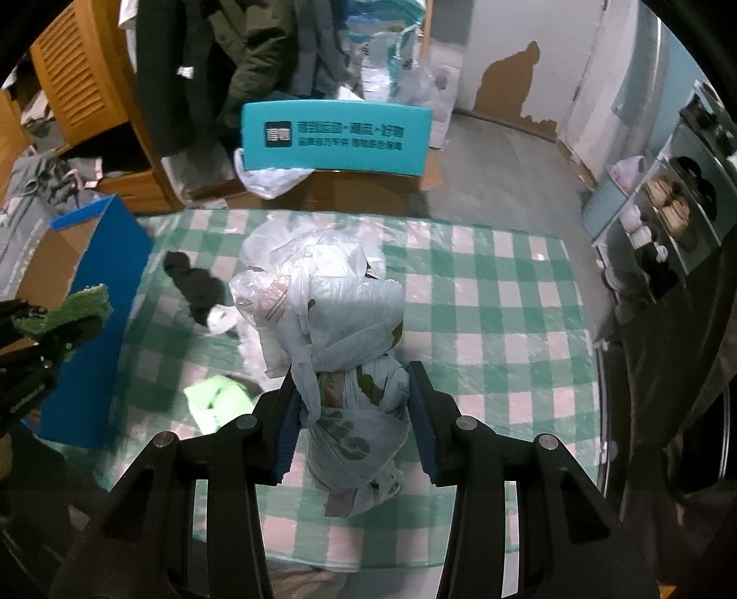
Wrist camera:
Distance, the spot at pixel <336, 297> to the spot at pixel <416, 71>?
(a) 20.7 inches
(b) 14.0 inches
a
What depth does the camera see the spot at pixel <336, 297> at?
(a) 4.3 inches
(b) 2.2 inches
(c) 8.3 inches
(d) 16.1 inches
a
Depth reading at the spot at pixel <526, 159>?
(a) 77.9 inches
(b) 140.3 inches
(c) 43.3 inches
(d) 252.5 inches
c
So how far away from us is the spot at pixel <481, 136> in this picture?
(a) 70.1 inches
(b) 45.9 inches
b
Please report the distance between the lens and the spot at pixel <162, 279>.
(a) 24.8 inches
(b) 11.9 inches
b
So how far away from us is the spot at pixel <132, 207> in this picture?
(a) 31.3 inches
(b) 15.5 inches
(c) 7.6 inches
a
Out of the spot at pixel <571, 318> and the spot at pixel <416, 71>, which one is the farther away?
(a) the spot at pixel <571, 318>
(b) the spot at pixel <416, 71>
b
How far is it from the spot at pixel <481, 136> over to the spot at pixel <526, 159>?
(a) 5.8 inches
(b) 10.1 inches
b
